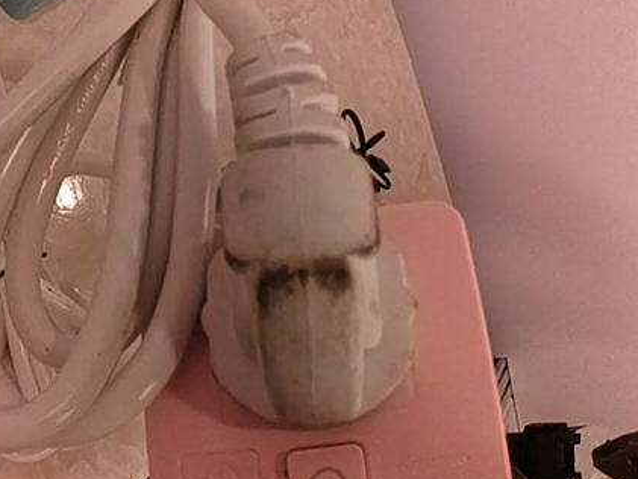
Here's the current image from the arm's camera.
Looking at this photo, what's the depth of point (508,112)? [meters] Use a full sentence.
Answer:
The estimated depth of point (508,112) from the camera is 0.735 meters.
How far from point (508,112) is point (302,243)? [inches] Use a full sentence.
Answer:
As the crow flies, point (302,243) to point (508,112) is 29.5 inches.
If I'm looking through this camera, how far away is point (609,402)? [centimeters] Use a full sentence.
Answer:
Point (609,402) sits 74.6 centimeters from the camera.
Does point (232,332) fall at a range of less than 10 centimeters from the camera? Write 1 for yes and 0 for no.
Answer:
1
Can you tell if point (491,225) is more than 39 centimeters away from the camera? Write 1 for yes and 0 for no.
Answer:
1
